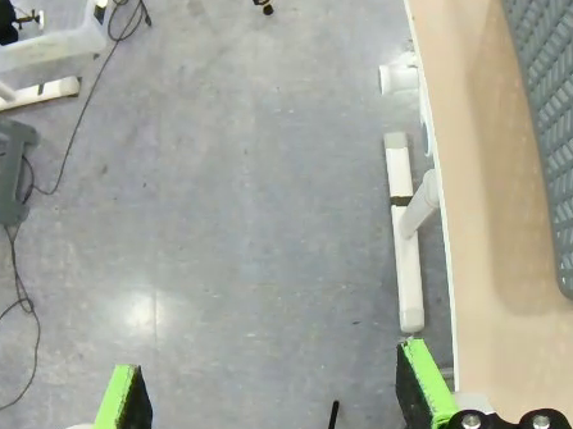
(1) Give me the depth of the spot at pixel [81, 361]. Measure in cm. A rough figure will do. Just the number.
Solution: 122
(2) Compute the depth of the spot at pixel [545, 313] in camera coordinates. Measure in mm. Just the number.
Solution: 284
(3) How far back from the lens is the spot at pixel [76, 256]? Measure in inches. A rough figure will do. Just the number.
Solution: 50
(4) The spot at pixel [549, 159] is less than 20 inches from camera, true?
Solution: yes
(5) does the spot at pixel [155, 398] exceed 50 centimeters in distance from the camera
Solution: yes
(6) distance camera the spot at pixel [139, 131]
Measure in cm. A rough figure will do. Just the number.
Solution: 131
